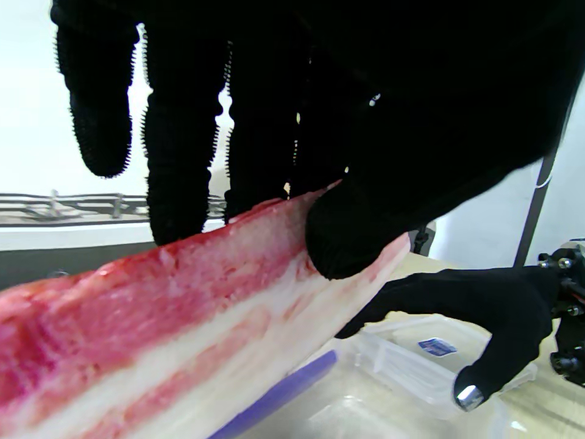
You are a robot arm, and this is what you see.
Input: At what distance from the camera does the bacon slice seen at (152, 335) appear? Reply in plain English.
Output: The camera is separated from the bacon slice seen at (152, 335) by 8.5 centimeters.
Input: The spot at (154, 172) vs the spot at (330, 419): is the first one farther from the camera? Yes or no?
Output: No
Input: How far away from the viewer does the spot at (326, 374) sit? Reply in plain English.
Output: From the viewpoint of this photo, the spot at (326, 374) is 33.0 centimeters away.
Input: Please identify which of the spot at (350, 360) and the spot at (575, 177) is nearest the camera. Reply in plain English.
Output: Depth-wise, of the spot at (350, 360) and the spot at (575, 177), the nearer is the spot at (350, 360).
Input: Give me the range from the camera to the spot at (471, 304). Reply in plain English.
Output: From where the picture was taken, the spot at (471, 304) is about 25.5 centimeters away.
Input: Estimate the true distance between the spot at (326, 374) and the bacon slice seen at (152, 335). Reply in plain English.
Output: The distance from the spot at (326, 374) to the bacon slice seen at (152, 335) is 28.4 centimeters.
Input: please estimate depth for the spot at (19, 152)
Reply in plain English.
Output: The distance from the camera to the spot at (19, 152) is 40.1 centimeters.
